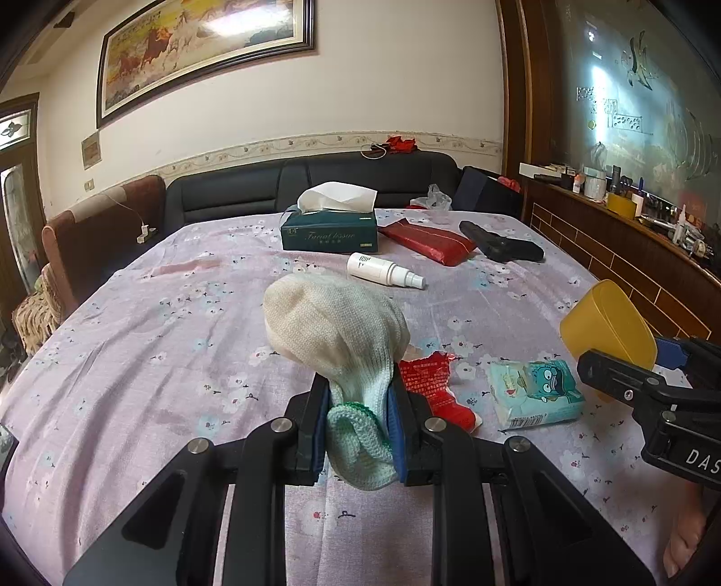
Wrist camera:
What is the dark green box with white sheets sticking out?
It is a box of facial tissues.
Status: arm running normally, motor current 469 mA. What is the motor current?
The motor current is 469 mA.
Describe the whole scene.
A black gripper holds a pale knitted item above a surface draped in a pale floral cloth, where a tissue box, a white bottle and several packets lie. A second gripper at the right holds something yellow. Behind are a dark sofa, a framed picture of horses on the wall and a cluttered wooden ledge.
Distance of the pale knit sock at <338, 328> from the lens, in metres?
Roughly 0.099 m.
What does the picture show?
A gripper holds a pale knitted item over a surface covered with a floral cloth, with packets and a tissue box around it.
